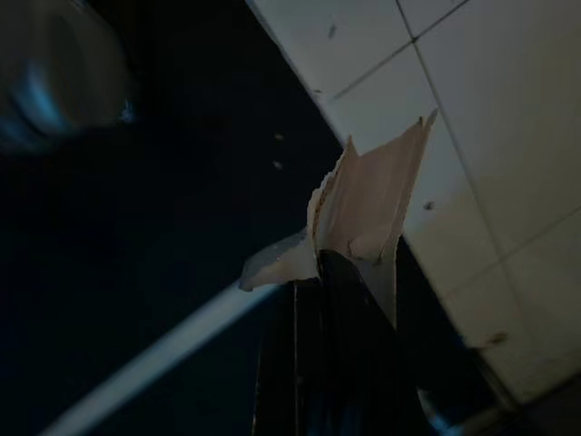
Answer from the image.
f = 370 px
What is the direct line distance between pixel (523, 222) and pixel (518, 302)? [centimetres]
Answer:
Roughly 21.0 cm.
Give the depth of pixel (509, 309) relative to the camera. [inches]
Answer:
Roughly 35.8 in.
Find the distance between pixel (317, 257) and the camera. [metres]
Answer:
Roughly 0.104 m.
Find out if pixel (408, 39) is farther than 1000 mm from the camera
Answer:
No.
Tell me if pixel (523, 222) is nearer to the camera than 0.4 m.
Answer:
No.
